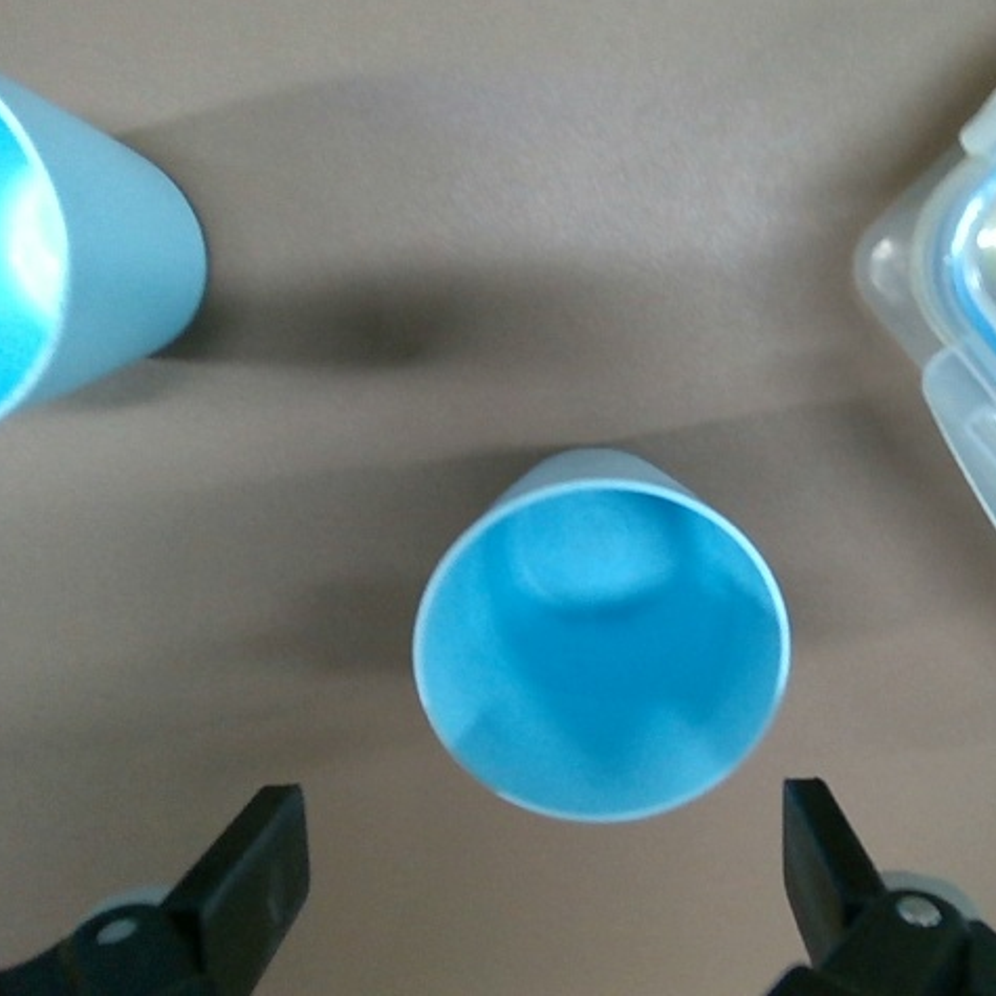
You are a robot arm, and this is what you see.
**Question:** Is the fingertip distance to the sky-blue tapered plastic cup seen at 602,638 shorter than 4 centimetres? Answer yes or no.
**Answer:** No.

